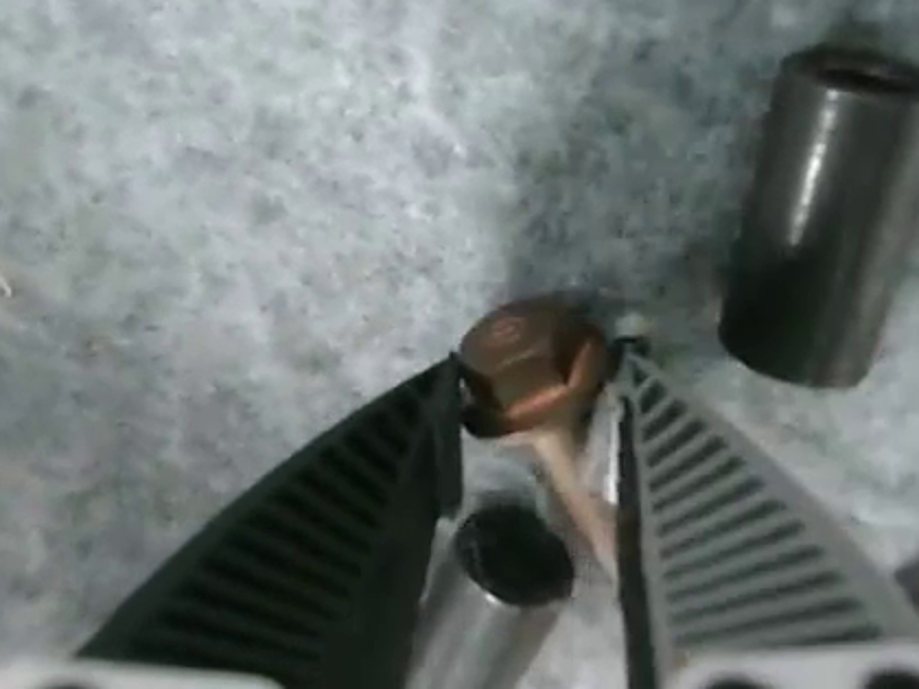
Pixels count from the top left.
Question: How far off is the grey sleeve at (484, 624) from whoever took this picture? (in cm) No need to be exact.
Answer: Approx. 13 cm

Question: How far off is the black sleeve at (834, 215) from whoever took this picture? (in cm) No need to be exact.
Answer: Approx. 10 cm

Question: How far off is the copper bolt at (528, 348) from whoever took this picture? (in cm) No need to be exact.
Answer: Approx. 12 cm

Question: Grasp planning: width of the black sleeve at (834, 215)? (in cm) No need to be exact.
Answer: Approx. 2 cm

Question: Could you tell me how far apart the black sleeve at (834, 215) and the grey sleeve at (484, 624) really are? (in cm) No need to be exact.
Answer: Approx. 7 cm

